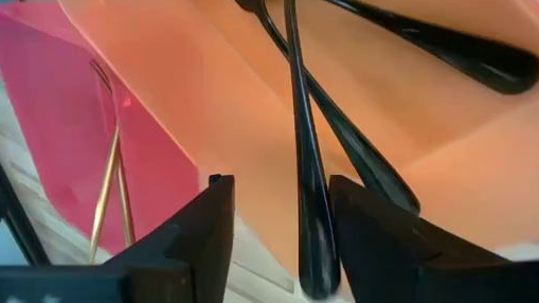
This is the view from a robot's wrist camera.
Check whether the dark fork near (504, 67) sits less than 5.4 inches away from the jaw tips.
Answer: yes
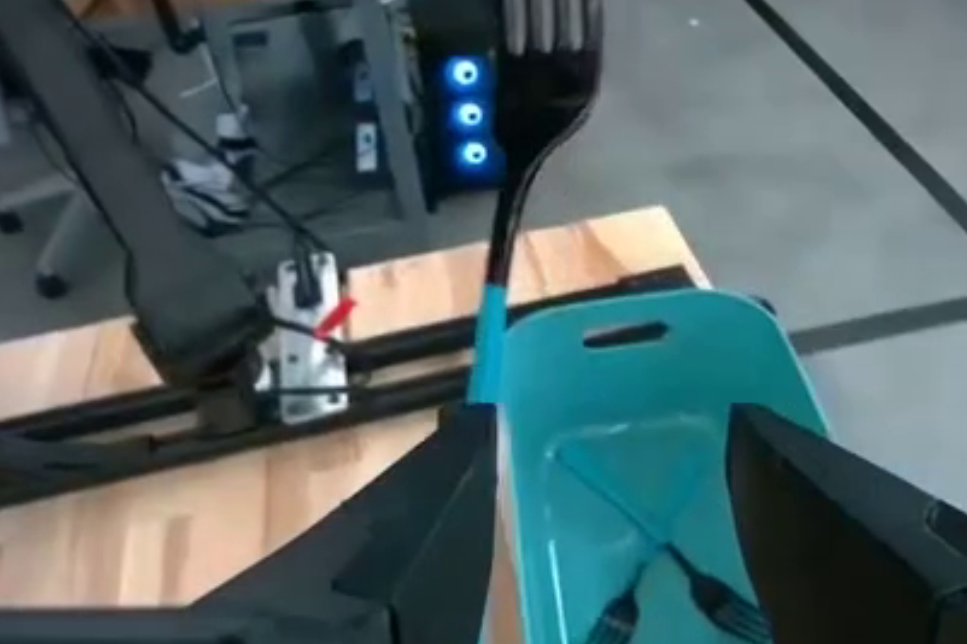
Check whether the dark fork near (611, 637) sits less than 13 inches away from the jaw tips.
Answer: no
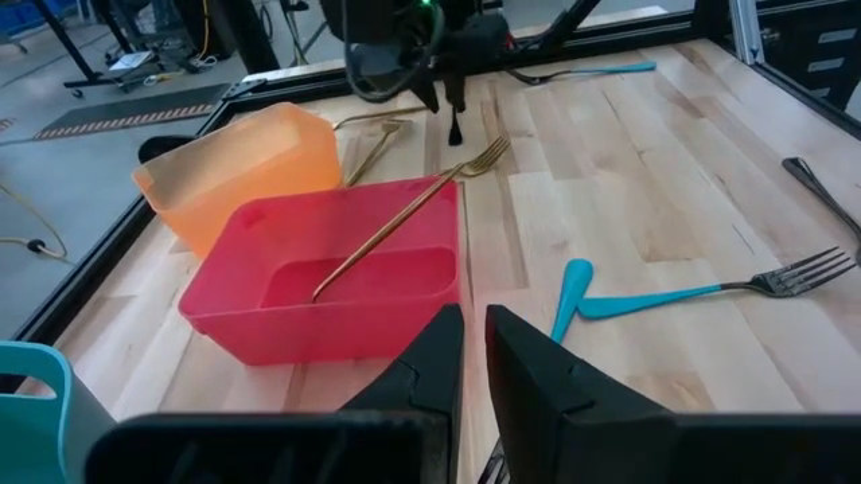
Check whether the teal bin near (49, 417) sits less than 5.9 inches away from the jaw tips.
Answer: no
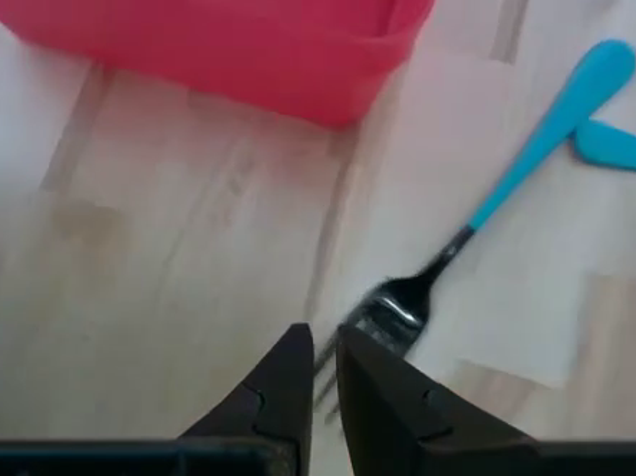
Check whether the fork near (391, 314) sits less than 1 inch away from the jaw tips.
Answer: no
